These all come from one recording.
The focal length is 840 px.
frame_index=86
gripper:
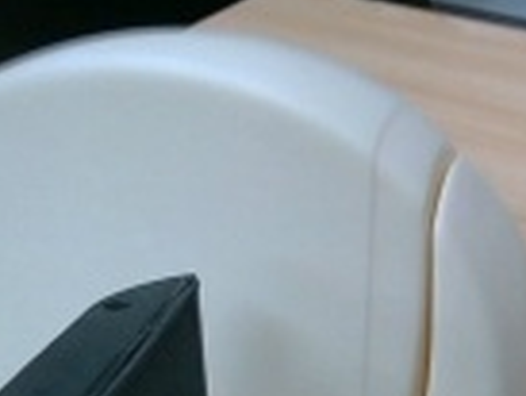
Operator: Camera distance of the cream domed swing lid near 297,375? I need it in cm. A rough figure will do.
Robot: In camera coordinates, the cream domed swing lid near 297,375 has a depth of 12 centimetres.
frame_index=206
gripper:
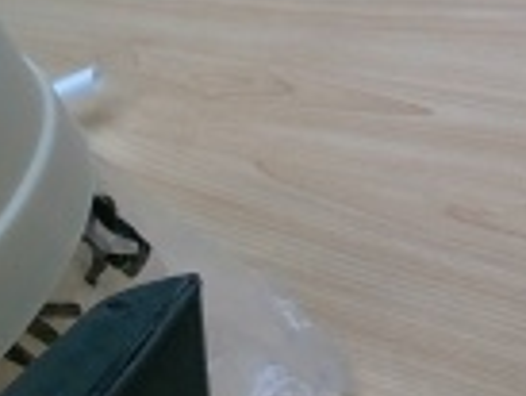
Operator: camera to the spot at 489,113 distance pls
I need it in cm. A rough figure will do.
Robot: The camera is separated from the spot at 489,113 by 33 centimetres.
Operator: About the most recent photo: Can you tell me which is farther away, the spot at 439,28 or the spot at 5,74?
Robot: Comparing the spot at 5,74 and the spot at 439,28, the more distant object is the spot at 439,28.
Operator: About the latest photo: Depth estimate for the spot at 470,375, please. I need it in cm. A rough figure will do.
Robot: Relative to the camera, the spot at 470,375 sits at a depth of 24 centimetres.
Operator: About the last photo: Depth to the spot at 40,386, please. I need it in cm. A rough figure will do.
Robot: The depth at the spot at 40,386 is 8 centimetres.
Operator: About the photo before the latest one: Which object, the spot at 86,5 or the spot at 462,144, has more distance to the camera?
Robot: Between the spot at 86,5 and the spot at 462,144, the greater distance from the camera belongs to the spot at 86,5.
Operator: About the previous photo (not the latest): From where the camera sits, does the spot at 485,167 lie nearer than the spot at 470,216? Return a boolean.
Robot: false
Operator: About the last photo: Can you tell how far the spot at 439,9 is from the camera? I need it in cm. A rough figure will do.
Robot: The camera's distance to the spot at 439,9 comes out to 41 centimetres.
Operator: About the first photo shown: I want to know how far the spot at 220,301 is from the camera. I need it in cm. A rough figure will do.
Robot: The spot at 220,301 is at a depth of 13 centimetres.
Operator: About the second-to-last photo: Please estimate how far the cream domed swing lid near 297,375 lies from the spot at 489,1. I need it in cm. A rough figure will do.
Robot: The cream domed swing lid near 297,375 and the spot at 489,1 are 182 centimetres apart.
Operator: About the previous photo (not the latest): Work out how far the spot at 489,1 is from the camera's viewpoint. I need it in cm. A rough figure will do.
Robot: The spot at 489,1 lies at roughly 181 centimetres from the camera.
